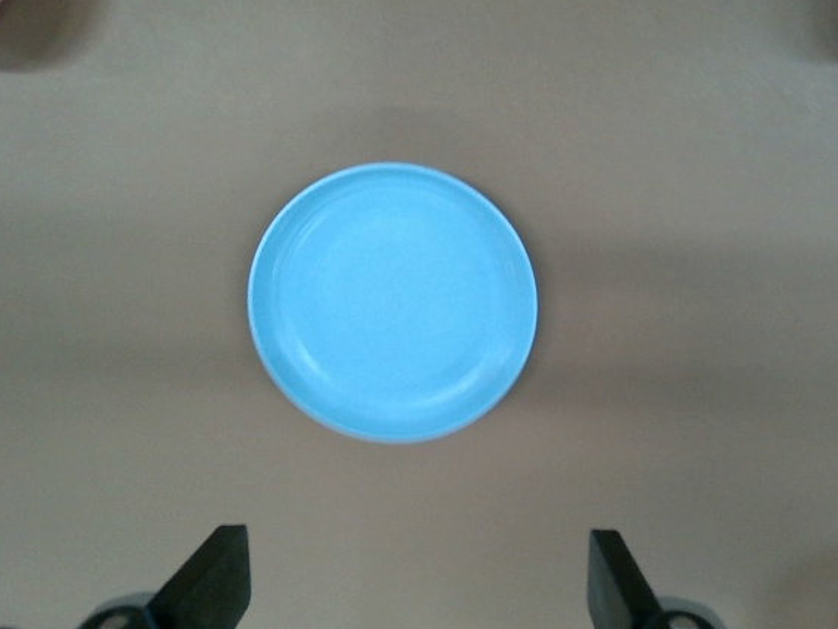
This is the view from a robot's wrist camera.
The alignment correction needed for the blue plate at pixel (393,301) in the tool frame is 4 centimetres left and 5 centimetres up.
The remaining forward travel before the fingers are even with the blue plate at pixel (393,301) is 26 centimetres.
